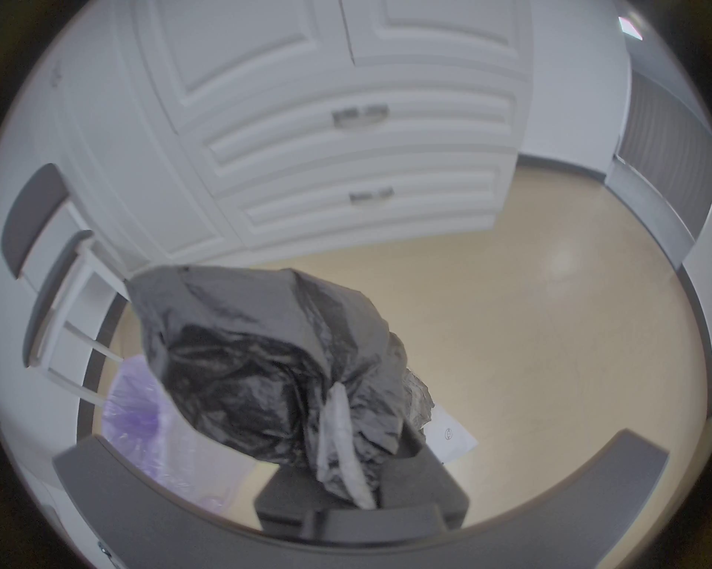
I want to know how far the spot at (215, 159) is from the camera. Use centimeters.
32.5 centimeters, roughly.
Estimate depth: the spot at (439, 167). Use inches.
15.3 inches.
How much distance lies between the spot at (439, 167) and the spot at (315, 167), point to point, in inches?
Approximately 11.3 inches.
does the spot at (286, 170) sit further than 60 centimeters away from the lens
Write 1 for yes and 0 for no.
0
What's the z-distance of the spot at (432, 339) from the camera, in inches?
Estimated at 15.2 inches.
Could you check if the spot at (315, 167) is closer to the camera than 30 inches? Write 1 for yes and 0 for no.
1
